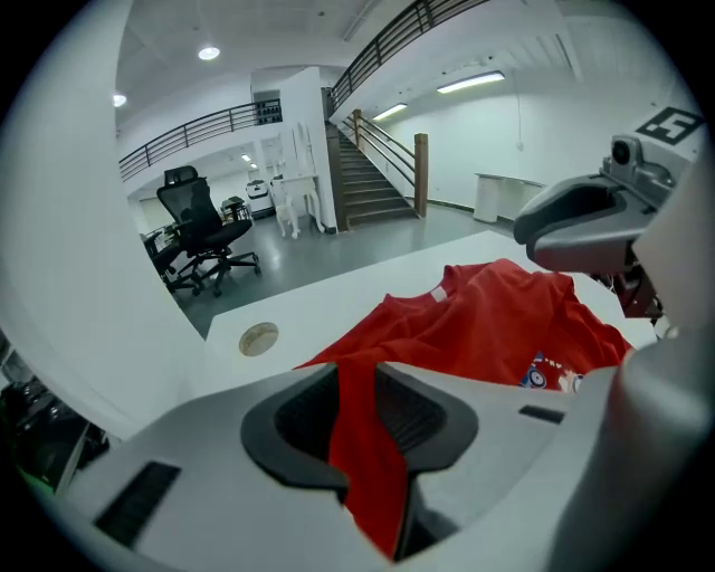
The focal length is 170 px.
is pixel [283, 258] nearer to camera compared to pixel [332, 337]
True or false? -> false
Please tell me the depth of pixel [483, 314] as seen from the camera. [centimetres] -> 16 cm
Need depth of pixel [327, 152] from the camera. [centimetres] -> 157 cm
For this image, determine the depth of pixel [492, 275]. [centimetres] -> 21 cm
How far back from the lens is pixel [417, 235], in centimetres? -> 187 cm
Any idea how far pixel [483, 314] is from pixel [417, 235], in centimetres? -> 190 cm
